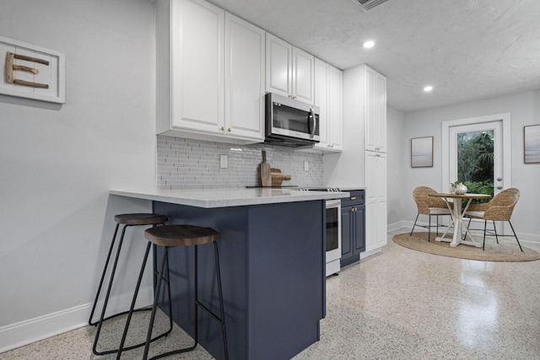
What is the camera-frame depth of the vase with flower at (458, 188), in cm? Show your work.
Edge pixels: (450, 189), (467, 189)
True span parallel to the image plane ≈ 26.2 cm
Apparent span = 467 − 450 = 17 px
Focal length ≈ 270 px
Distance = focal length × true span / apparent span = 270 × 26.2 / 17 = 416.1 cm
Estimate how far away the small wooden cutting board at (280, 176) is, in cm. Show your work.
Edge pixels: (271, 177), (291, 177)
True span parallel to the image plane ≈ 23.8 cm
Apparent span = 291 − 271 = 20 px
Distance = focal length × true span / apparent span = 270 × 23.8 / 20 = 321.3 cm
